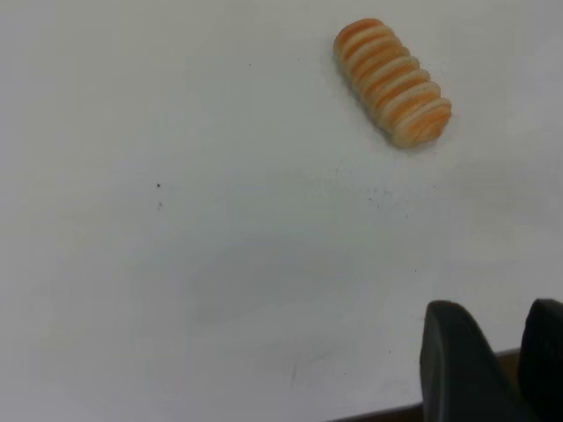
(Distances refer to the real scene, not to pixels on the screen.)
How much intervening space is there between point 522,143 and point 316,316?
0.824 feet

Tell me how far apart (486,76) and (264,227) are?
10.57 inches

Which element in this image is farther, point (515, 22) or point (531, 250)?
point (515, 22)

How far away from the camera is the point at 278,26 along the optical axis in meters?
0.576

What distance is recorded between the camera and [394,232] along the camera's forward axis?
464mm

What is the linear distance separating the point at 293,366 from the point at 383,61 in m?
0.284

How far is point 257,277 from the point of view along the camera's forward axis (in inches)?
17.72

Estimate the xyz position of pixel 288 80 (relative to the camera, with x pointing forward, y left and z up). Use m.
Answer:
(0.543, -0.001, 0.138)

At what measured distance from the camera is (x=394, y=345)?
0.420 meters

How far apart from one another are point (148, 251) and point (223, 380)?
130 millimetres

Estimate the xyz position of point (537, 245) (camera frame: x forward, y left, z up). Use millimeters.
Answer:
(453, -207, -24)

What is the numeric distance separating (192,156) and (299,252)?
0.141m

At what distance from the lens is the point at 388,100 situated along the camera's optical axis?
0.485m

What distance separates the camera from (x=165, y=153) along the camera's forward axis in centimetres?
51.0

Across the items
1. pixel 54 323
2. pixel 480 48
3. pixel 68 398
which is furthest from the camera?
pixel 480 48

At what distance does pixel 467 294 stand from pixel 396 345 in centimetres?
7.2

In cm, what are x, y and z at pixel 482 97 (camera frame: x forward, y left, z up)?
(52.4, -18.8, 11.6)

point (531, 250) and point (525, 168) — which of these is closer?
point (531, 250)

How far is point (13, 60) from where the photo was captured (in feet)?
1.869

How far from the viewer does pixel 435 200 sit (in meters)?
0.476

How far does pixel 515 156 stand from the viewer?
0.493m

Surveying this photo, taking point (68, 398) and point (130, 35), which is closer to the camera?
point (68, 398)

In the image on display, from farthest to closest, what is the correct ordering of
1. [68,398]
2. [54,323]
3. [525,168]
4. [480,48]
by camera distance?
[480,48], [525,168], [54,323], [68,398]
